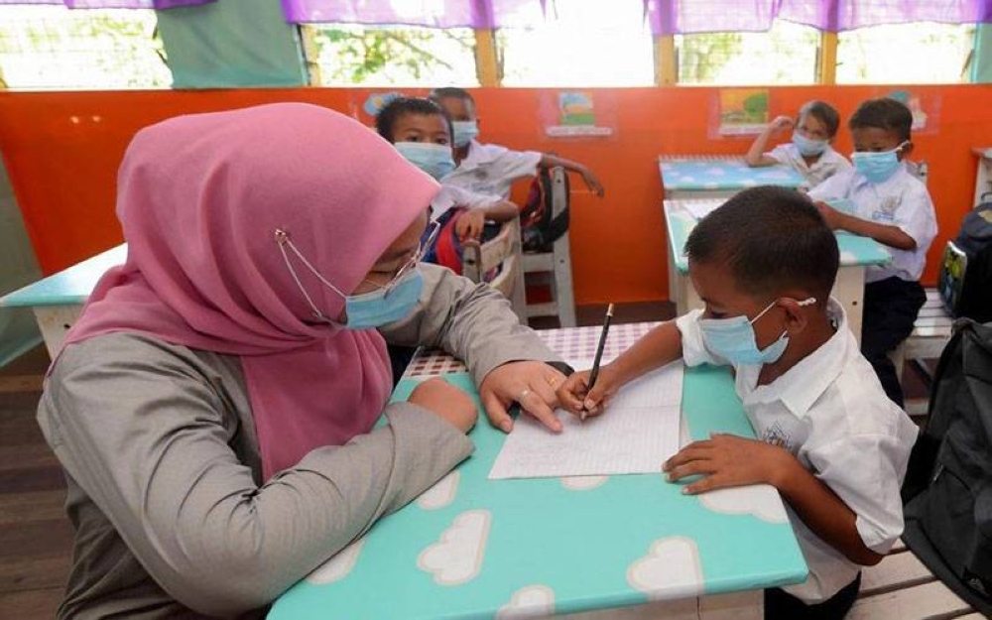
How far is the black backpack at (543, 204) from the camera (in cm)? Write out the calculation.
Edge pixels: (544, 167), (543, 252)
True span ≈ 39.4 cm
Span in the image = sqrt((544 - 543)^2 + (252 - 167)^2) = 85 px
Focal length ≈ 660 px
Depth = focal length * true span / span in the image = 660 * 39.4 / 85 = 305.9 cm
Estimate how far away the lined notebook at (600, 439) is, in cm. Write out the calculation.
Edge pixels: (488, 477), (681, 411)
True span ≈ 26.6 cm
Span in the image = sqrt((681 - 488)^2 + (477 - 411)^2) = 204 px
Depth = focal length * true span / span in the image = 660 * 26.6 / 204 = 86.1 cm
